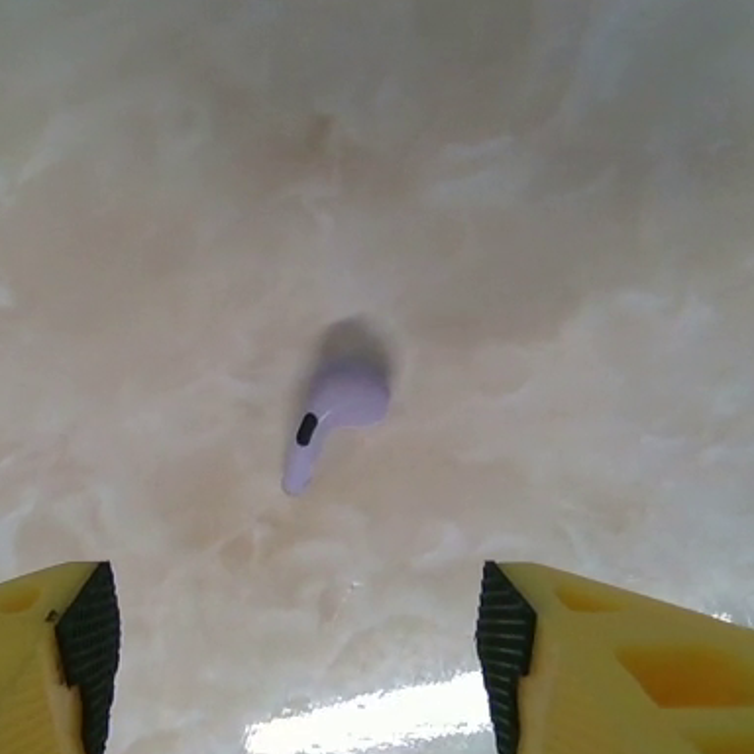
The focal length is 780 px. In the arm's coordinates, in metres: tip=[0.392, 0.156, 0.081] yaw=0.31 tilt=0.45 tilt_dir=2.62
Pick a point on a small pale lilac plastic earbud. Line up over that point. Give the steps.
Small pale lilac plastic earbud: pixel (334, 407)
Spot straight below the gripper: (402, 437)
Offset right in the picture ≈ -0.014 m
Offset up in the picture ≈ 0.006 m
Picture right, in the arm's axes = (cos(yaw), sin(yaw)) = (cos(0.31), sin(0.31)) = (0.952, 0.305)
Picture up, in the arm's axes = (-sin(yaw), cos(yaw)) = (-0.305, 0.952)
Move = offset right · picture right + offset up · picture up = -0.014 · (0.952, 0.305) + 0.006 · (-0.305, 0.952) = (-0.015, 0.001) m
Goal = tip + move = (0.392, 0.156) + (-0.015, 0.001) = (0.377, 0.157) m
Distance to move = √((-0.015)² + 0.001²) = 0.015 m
Lined up to begin with (within 0.02 m)? 0.015 < 0.02, so yes
